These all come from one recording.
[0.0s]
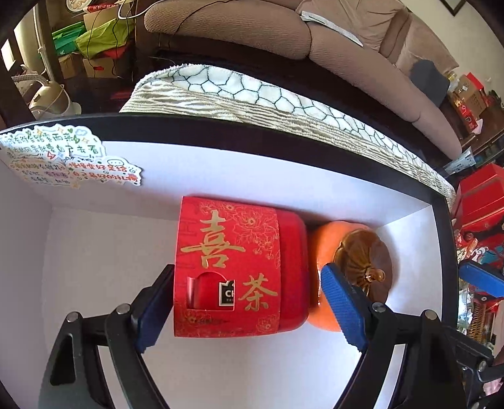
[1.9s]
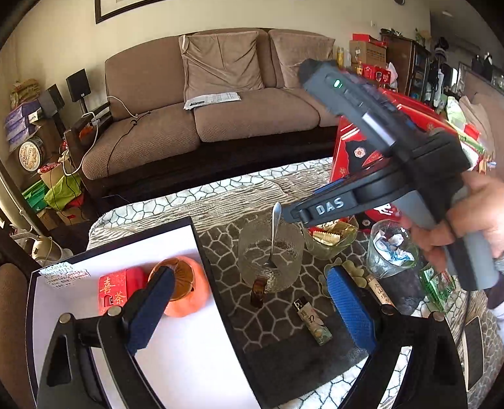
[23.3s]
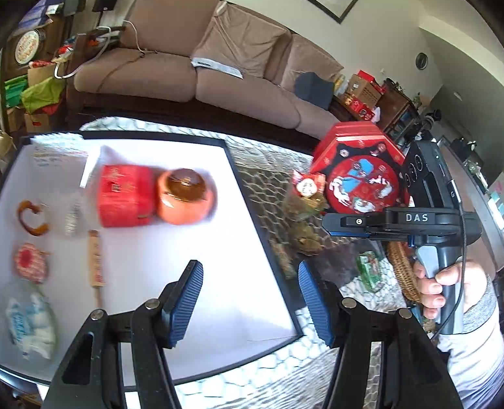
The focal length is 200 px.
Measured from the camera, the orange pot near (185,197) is 25.6 centimeters away.
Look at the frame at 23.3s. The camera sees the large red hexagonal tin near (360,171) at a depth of 38.5 centimeters.
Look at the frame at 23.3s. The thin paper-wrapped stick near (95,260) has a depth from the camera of 19.9 centimeters.
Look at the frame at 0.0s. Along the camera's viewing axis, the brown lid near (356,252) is 11.6 centimeters out.
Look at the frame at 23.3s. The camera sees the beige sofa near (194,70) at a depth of 80.4 centimeters.
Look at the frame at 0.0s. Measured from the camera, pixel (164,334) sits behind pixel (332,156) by 4.7 centimeters.
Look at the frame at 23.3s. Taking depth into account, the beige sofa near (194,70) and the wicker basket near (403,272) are 118.4 centimeters apart.
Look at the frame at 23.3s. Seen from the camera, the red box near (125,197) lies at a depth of 21.3 centimeters.
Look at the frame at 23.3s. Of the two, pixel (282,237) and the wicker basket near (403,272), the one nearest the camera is pixel (282,237).
